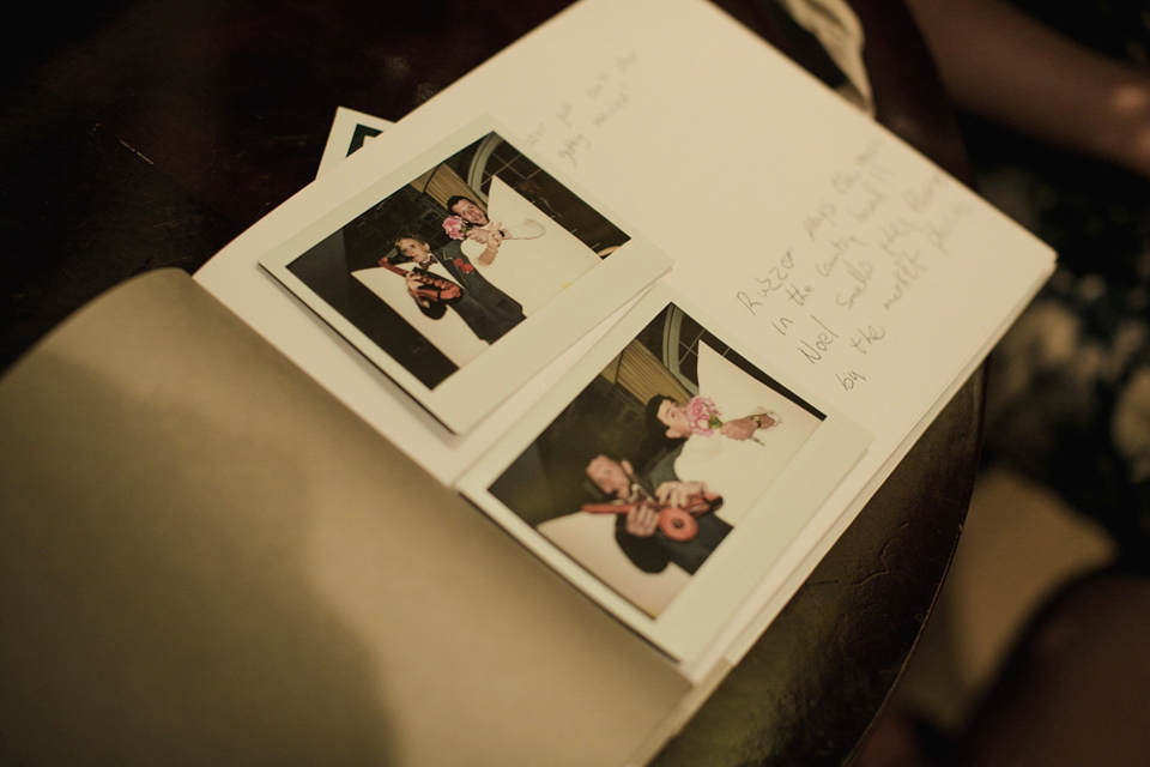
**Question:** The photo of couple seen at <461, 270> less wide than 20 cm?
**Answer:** Yes.

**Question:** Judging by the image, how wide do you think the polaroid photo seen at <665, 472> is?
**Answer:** Maybe 10.8 cm.

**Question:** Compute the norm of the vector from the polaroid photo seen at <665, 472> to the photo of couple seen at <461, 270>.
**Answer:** Close to 9.7 cm.

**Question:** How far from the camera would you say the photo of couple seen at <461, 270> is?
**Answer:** Looks like 26.9 cm.

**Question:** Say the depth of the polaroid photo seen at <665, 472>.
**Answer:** Estimated at 25.2 cm.

